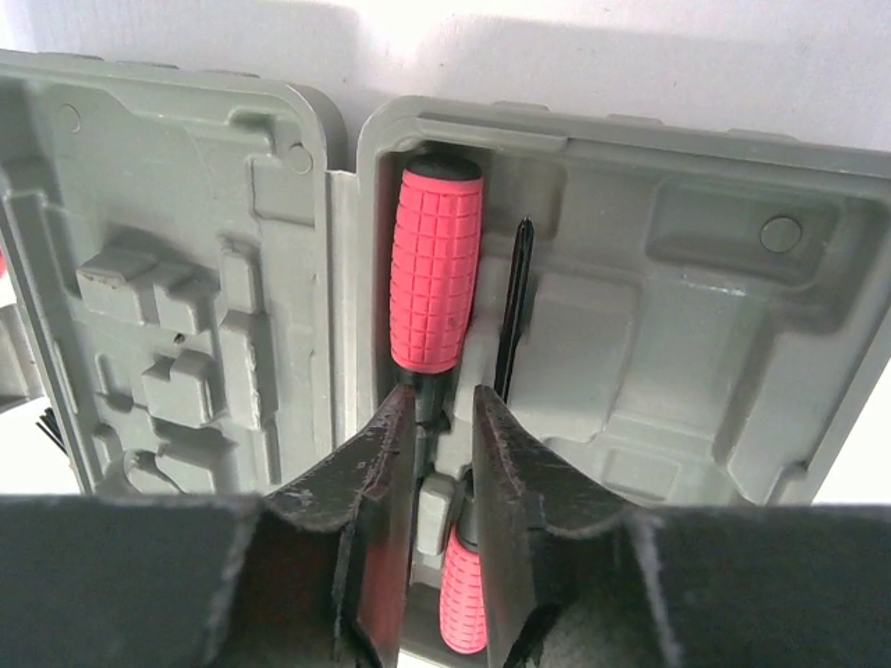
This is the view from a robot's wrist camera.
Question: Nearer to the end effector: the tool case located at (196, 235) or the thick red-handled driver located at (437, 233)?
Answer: thick red-handled driver

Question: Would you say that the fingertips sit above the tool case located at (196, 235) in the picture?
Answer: no

